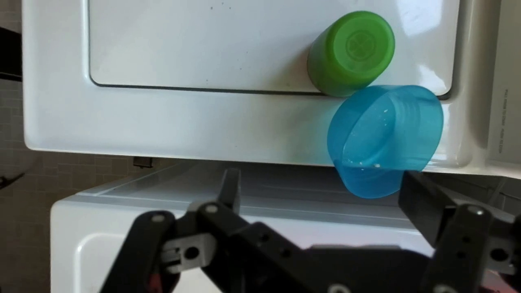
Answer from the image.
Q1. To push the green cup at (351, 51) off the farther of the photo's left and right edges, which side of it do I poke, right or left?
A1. right

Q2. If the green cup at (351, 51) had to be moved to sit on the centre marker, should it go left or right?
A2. left

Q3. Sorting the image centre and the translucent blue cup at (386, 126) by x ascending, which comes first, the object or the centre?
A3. the centre

